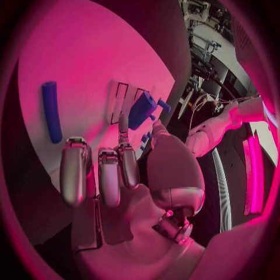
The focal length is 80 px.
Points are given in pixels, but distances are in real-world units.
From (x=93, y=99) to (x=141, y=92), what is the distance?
81 millimetres

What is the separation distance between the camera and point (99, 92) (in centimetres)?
9.1

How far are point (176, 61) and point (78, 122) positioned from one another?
309 mm

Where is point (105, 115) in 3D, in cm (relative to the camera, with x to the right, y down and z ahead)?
(-5.3, -3.1, 12.0)

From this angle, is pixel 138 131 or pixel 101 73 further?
pixel 138 131

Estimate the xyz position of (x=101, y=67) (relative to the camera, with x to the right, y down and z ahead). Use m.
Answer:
(-0.043, -0.070, 0.073)

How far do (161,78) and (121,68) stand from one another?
139 mm

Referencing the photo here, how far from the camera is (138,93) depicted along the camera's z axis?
12.7 cm

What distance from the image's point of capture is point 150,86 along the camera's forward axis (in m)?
0.172

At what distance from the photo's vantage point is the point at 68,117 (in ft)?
0.236

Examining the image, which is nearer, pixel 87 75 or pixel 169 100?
pixel 87 75

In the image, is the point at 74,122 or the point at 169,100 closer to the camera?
the point at 74,122

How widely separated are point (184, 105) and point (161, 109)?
140.8cm

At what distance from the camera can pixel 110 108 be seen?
4.50 inches

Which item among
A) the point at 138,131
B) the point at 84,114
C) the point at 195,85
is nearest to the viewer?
the point at 84,114

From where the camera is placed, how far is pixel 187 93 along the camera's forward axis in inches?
51.05

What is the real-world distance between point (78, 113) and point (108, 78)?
0.055 m

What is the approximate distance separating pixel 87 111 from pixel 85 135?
33 mm

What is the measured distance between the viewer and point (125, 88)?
0.106 meters

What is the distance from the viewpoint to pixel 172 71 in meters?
0.214

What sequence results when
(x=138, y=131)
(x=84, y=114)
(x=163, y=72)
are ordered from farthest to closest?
(x=138, y=131), (x=163, y=72), (x=84, y=114)

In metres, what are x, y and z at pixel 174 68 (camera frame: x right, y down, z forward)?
(0.125, -0.196, 0.211)

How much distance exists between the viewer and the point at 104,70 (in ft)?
0.256
